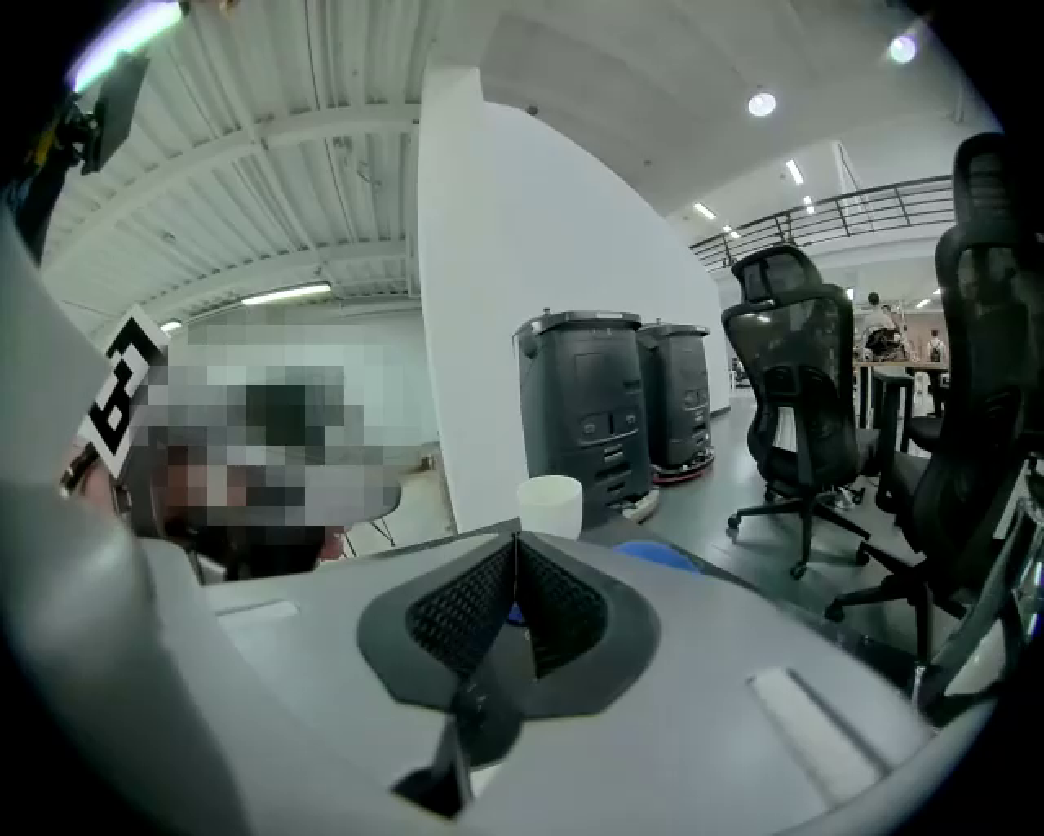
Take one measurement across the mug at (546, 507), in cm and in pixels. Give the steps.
Real size: about 7.3 cm
Opposite edges: (519, 507), (583, 507)
Size in pixels = 583 - 519 = 64 px
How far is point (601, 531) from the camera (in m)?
0.320
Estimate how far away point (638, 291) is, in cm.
188.1
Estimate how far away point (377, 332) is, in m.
3.334
